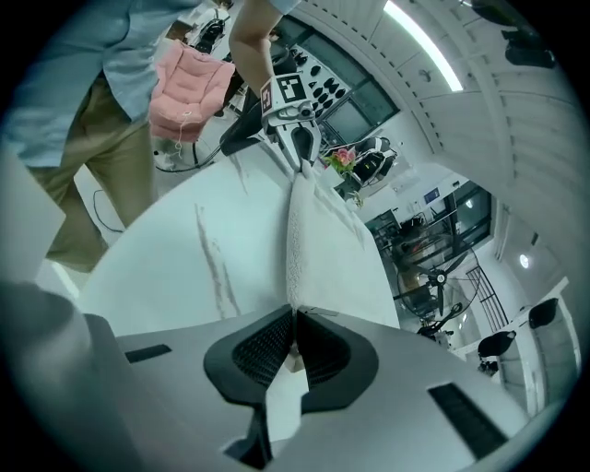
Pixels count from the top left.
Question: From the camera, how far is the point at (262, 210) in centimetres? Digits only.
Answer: 19.2

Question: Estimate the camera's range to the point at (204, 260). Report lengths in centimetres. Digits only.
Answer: 10.6

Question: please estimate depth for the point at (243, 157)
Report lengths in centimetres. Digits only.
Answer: 22.6

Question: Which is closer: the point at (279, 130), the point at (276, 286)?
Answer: point at (276, 286)

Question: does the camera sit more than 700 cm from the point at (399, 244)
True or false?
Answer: False

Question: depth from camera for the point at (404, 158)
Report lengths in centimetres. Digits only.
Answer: 204.9

